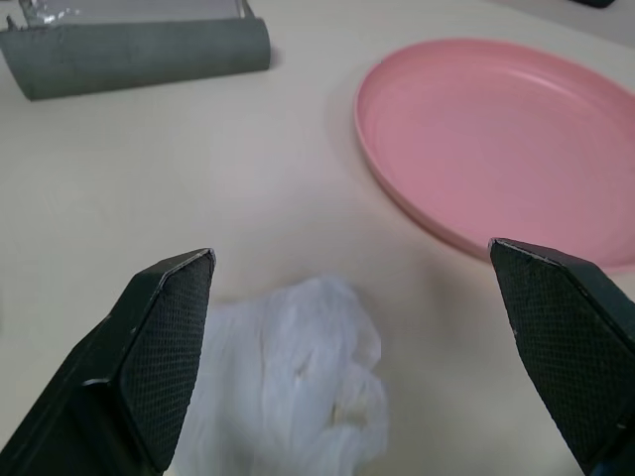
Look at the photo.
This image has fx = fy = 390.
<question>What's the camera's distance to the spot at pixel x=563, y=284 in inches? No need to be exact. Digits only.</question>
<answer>3</answer>
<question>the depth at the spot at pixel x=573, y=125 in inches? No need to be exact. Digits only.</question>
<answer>10</answer>
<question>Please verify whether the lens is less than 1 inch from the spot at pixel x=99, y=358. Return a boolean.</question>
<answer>False</answer>
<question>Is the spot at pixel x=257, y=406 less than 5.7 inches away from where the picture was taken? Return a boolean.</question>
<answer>True</answer>
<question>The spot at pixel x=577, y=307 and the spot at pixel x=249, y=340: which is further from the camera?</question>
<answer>spot at pixel x=249, y=340</answer>
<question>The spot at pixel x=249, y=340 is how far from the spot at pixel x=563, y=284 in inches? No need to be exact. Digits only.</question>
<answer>3</answer>
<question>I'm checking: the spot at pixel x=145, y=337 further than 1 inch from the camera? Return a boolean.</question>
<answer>True</answer>
